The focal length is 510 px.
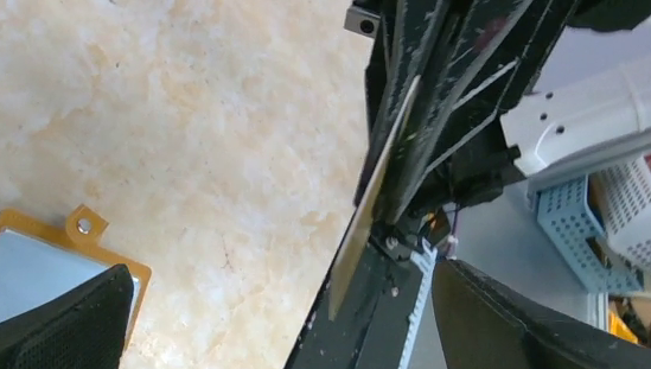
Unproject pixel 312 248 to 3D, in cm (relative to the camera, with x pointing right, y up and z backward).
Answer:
(-1.3, -6.2, -49.0)

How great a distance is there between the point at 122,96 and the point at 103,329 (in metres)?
0.32

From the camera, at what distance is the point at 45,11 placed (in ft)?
1.22

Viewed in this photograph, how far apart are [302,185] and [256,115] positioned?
0.08 meters

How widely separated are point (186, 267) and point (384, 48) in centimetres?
25.1

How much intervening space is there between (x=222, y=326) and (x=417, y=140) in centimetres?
28.7

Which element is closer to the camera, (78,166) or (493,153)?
(78,166)

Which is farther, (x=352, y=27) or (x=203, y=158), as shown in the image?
(x=203, y=158)

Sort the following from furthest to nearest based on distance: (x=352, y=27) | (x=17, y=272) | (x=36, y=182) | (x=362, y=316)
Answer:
(x=362, y=316)
(x=36, y=182)
(x=17, y=272)
(x=352, y=27)

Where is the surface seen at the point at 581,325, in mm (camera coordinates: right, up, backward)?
(50, -28, -102)

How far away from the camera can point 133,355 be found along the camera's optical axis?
1.091ft

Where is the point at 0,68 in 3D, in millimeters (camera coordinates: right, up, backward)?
(-220, 79, -333)

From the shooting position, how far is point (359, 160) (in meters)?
0.59

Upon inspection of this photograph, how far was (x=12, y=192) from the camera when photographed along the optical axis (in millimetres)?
312

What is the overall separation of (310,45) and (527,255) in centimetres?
47.8

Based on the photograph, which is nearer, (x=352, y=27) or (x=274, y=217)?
(x=352, y=27)

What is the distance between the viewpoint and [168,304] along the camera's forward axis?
364mm

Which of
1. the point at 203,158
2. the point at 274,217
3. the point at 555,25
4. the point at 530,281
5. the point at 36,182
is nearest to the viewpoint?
the point at 555,25

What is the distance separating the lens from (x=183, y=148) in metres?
0.42

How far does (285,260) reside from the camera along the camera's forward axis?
45.9 centimetres

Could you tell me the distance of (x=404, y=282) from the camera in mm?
561

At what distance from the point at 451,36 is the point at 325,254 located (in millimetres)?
365

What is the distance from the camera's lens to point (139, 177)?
382 millimetres
